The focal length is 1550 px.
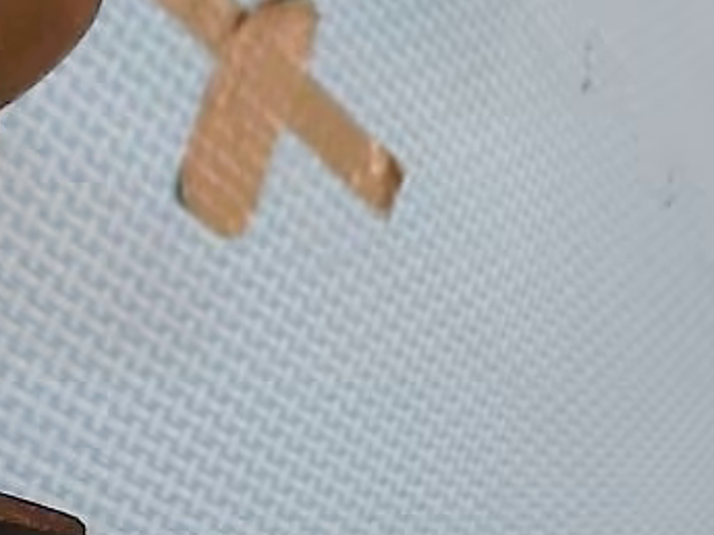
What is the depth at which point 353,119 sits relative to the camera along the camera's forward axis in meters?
0.364

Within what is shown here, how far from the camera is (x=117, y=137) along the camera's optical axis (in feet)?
0.993

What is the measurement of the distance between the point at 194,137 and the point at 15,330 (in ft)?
0.206

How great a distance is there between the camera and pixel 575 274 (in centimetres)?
45.2

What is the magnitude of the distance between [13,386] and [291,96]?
10.2 centimetres

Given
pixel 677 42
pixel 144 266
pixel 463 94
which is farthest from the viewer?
pixel 677 42

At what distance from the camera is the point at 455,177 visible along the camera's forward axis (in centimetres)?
39.9

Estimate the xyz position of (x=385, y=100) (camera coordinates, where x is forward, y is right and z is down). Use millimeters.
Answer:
(374, 7, -41)

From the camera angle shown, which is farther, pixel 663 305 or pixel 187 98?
pixel 663 305

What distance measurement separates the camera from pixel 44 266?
0.944ft

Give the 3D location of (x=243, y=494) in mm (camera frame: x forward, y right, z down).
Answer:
(333, -24, 50)

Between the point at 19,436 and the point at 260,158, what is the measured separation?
0.089m

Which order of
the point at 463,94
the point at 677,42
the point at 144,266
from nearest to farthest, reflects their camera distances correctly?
the point at 144,266 → the point at 463,94 → the point at 677,42

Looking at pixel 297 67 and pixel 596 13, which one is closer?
pixel 297 67

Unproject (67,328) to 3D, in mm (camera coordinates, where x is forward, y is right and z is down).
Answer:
(293, -55, 12)

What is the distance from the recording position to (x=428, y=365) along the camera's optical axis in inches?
15.38

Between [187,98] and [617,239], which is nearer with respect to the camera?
[187,98]

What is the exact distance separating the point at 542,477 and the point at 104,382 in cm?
17.8

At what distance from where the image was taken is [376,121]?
14.61 inches

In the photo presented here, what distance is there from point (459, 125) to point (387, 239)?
44 millimetres

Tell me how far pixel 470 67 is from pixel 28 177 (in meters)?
0.156

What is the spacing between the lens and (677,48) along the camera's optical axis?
511 millimetres

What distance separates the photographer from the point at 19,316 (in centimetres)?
28.3
